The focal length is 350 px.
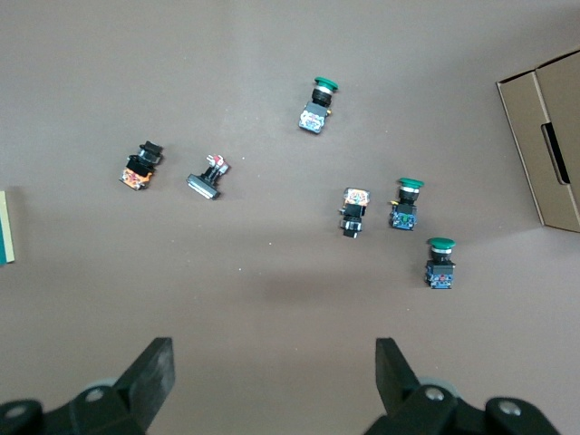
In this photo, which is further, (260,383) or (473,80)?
(260,383)

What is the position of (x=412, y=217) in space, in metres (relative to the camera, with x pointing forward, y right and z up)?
(0.542, 0.186, 0.002)

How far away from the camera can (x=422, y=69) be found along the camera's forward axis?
1.757ft

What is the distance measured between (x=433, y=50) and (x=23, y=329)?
0.83 metres

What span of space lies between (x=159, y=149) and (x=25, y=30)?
0.919 feet

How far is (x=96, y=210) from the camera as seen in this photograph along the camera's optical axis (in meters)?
0.58

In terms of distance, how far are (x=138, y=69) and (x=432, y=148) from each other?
48.1 cm

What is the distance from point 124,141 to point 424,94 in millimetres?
482

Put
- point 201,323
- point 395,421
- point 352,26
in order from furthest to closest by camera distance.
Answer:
point 201,323
point 352,26
point 395,421

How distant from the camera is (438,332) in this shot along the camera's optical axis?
59.2 cm

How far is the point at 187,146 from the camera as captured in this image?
1.846ft

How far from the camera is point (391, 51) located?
533 millimetres

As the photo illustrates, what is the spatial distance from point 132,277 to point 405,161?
49.3 centimetres

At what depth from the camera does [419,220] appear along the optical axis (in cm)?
56.7

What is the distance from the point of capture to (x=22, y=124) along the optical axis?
566 mm

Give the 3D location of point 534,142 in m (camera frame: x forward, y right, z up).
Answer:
(0.503, 0.351, 0.111)

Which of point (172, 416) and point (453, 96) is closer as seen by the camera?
point (453, 96)

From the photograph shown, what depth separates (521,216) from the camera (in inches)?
22.11

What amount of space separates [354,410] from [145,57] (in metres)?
0.69

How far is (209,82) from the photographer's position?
0.55m

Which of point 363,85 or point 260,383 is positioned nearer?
point 363,85

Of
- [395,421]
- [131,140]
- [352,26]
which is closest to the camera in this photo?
[395,421]

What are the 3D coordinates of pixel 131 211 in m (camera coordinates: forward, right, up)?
(0.581, -0.267, 0.012)
